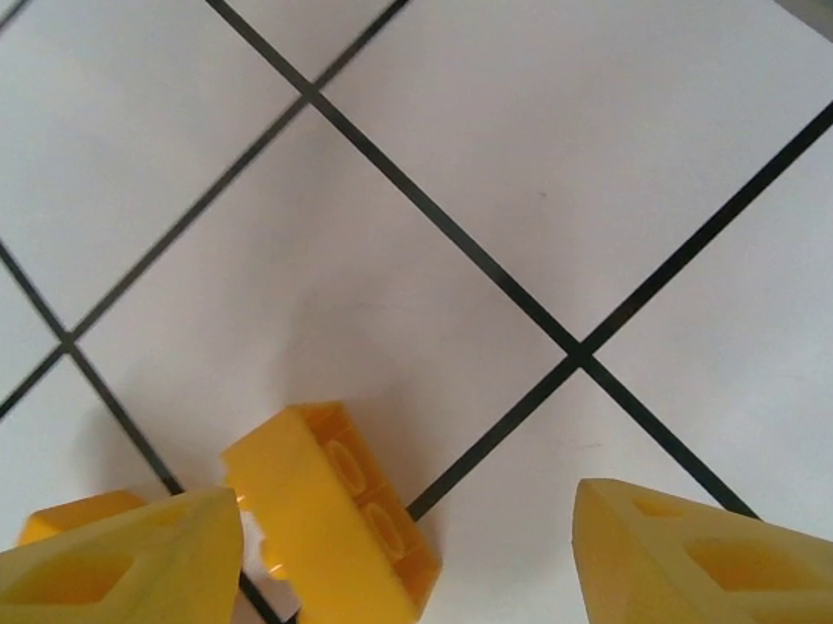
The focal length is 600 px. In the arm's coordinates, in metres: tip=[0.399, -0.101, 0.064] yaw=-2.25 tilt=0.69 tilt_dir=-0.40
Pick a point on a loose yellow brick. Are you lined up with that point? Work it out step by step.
Loose yellow brick: pixel (340, 524)
Where the gripper would land, going straight down: (453, 480)
Error right in the image ~ -0.019 m
Error up in the image ~ -0.005 m
Image right, in the arm's axes = (cos(yaw), sin(yaw)) = (cos(-2.25), sin(-2.25)) = (-0.628, -0.778)
Image up, in the arm's axes = (-sin(yaw), cos(yaw)) = (0.778, -0.628)
Move = error right * image right + error up * image up = -0.019 * (-0.628, -0.778) + (-0.005) * (0.778, -0.628) = (0.008, 0.018) m
Target = tip + move = (0.399, -0.101) + (0.008, 0.018) = (0.407, -0.083) m
Length of the move = sqrt(0.008**2 + 0.018**2) = 0.01970 m
Lined up (within 0.02 m)? 0.01970 < 0.02, so yes
